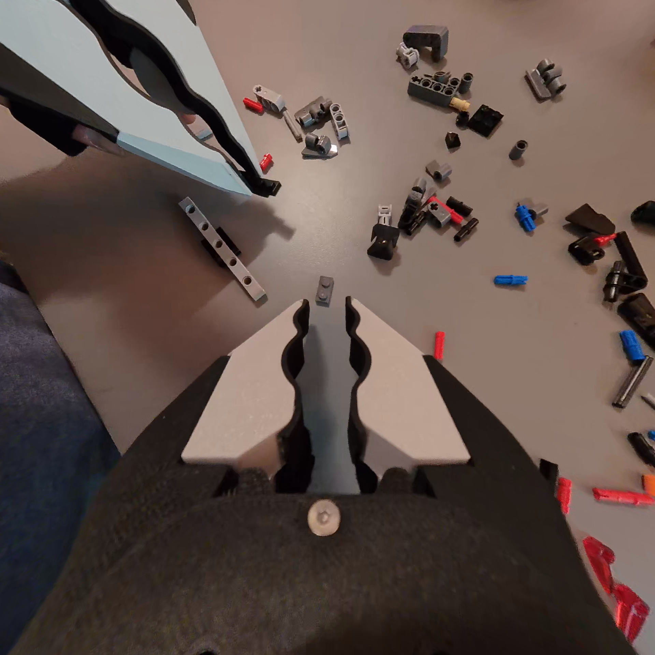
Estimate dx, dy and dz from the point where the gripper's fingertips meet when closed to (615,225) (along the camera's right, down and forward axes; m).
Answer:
(0.167, -0.044, 0.007)

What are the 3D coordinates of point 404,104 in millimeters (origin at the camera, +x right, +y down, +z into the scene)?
(52, -153, 188)

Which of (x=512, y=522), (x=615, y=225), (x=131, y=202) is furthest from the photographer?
(x=131, y=202)

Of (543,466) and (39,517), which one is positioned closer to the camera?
(39,517)

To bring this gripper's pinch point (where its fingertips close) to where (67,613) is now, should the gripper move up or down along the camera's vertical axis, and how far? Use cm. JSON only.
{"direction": "down", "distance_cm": 5.8}

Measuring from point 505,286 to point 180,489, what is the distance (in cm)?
17.8

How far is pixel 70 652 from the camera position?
1.42 inches

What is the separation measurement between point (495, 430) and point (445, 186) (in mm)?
159

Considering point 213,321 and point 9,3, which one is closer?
point 9,3

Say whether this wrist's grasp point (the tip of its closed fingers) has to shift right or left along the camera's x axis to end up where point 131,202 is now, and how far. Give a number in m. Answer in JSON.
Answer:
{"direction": "left", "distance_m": 0.138}

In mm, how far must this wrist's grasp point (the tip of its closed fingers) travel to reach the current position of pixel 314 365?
39

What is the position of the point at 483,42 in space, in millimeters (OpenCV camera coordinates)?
(108, -198, 191)

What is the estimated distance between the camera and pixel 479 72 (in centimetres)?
18.7

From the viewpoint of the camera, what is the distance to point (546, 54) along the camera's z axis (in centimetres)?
18.5

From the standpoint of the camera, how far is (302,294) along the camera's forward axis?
0.17 metres

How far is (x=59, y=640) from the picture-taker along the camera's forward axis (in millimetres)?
39

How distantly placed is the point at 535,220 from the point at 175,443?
0.21m

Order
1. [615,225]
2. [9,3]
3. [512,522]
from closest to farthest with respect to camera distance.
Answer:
[512,522]
[9,3]
[615,225]

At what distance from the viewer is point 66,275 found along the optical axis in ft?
0.61

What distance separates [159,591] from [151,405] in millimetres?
148

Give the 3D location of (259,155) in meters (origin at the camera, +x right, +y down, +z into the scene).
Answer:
(-0.047, -0.120, 0.191)

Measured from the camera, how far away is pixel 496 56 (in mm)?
188

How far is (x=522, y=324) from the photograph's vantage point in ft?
0.51

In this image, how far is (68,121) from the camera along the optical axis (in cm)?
11.9

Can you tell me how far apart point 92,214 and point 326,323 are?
184mm

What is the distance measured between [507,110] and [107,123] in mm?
226
